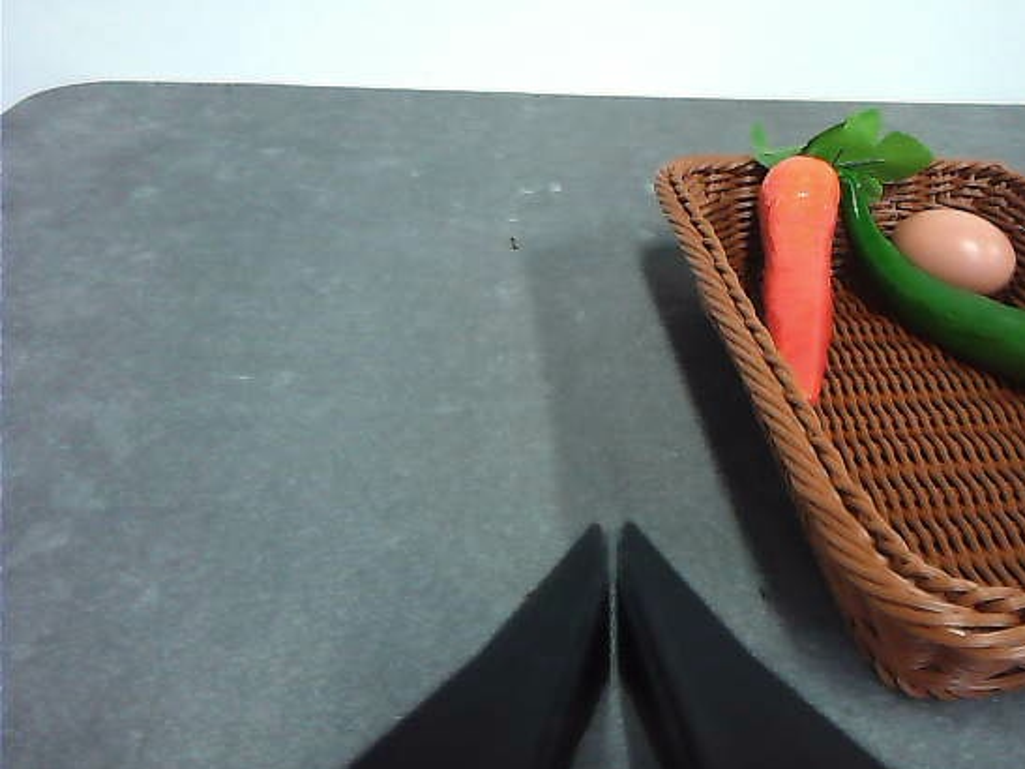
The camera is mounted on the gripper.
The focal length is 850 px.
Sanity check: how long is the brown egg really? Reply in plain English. Around 0.058 meters, longest side.
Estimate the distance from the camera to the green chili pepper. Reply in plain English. Its depth is about 0.360 meters.
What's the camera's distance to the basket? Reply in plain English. Maybe 0.197 meters.
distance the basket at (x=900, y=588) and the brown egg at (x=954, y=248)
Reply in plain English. Roughly 0.253 meters in a straight line.
